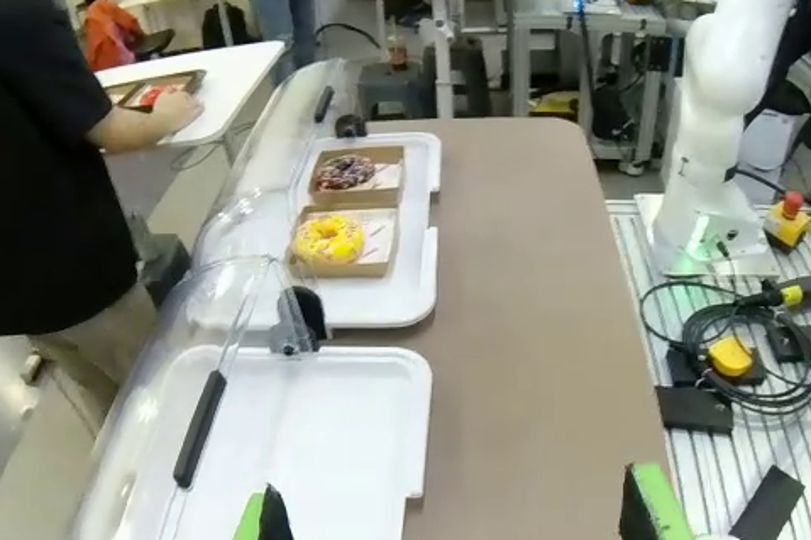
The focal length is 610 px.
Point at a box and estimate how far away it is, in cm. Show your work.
Pixel: (381, 190)
Edge pixels: (310, 178), (401, 175)
Apparent size = √((401 - 310)² + (178 - 175)²) = 91 px
Actual size ≈ 14.2 cm
Depth = focal length · actual size / apparent size = 610 · 14.2 / 91 = 95.2 cm
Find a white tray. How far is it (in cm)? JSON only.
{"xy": [329, 425], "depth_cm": 61.7}
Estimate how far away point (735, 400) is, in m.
0.747
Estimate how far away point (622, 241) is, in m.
1.053
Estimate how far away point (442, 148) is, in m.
1.018
